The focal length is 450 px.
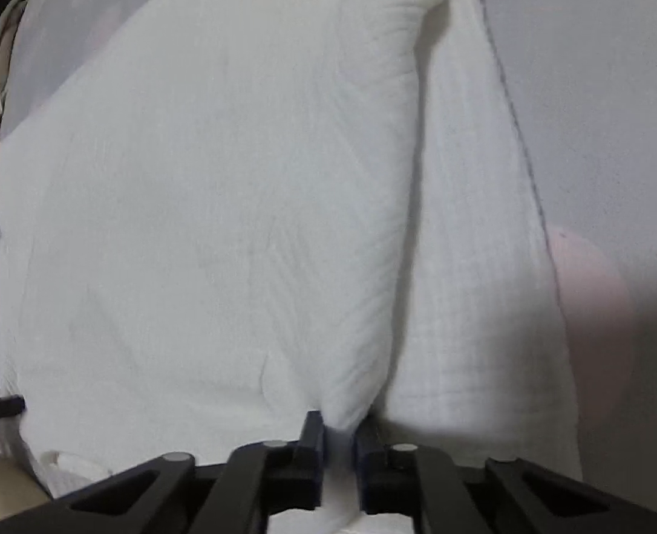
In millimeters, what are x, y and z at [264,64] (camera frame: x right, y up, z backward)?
(-30, 96, -197)

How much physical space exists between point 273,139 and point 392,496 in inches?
5.94

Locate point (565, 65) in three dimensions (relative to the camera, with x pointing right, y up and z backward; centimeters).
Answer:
(8.0, 7.1, -12.8)

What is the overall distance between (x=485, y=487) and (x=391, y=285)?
2.75 inches

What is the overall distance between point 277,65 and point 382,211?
10.1cm

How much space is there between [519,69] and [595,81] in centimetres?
2.7

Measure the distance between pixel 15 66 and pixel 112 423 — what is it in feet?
2.284

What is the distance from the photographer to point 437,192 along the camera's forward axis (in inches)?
5.61

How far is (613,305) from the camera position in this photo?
4.52 inches

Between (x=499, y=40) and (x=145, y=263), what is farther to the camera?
(x=145, y=263)

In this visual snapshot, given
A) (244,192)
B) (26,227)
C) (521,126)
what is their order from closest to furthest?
(521,126), (244,192), (26,227)

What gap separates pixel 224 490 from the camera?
73mm

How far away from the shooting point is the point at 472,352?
12.6cm

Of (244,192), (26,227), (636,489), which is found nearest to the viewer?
(636,489)

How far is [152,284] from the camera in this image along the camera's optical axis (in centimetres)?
22.4

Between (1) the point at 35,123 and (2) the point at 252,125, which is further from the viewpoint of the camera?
(1) the point at 35,123

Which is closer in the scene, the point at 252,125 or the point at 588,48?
the point at 588,48

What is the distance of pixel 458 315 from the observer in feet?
0.429

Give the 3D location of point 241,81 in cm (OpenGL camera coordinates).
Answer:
(-4.2, 9.1, -20.5)

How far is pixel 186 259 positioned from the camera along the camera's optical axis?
21.2cm

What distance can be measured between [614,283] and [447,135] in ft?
0.234

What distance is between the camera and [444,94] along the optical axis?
143mm

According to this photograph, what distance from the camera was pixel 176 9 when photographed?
0.802 feet
